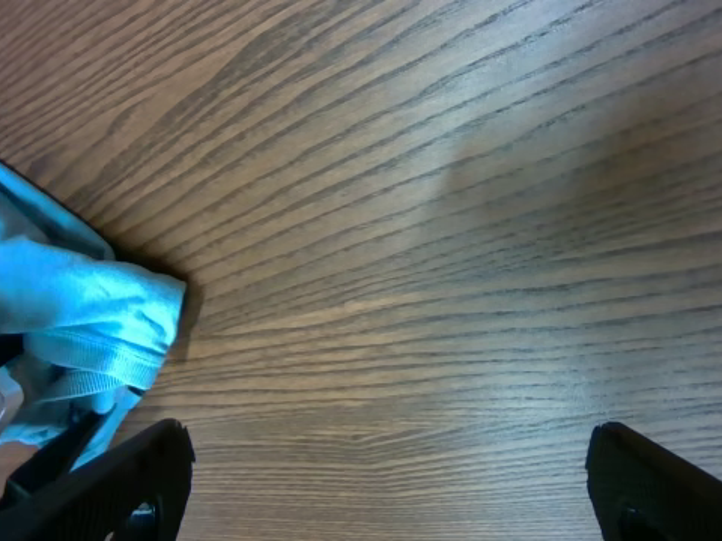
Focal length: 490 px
Report the depth value at the spot at column 471, row 96. In millimeters, please. Just the number.
175
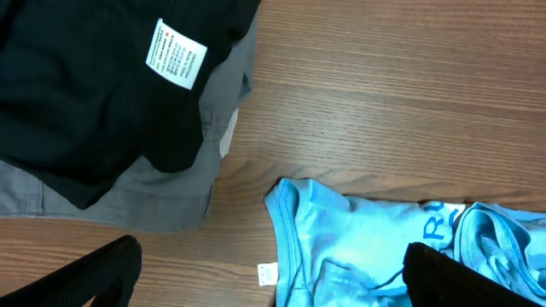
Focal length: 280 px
Report the depth value at the spot at column 333, row 128. In millimeters, please. Just the number.
316
